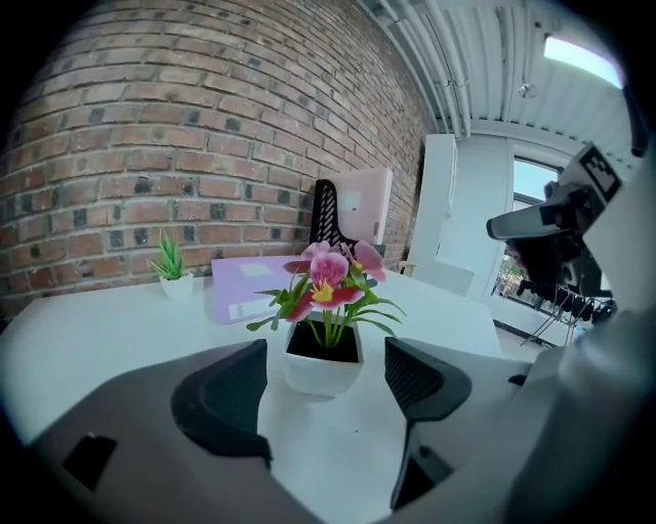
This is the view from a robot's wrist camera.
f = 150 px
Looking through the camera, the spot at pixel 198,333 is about 7 inches away.
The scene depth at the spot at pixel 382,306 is 13 inches.
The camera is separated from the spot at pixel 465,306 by 15 inches.
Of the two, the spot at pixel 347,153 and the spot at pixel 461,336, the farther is the spot at pixel 347,153.
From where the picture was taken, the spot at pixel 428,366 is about 2 inches away.
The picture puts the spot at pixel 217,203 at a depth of 13 inches.
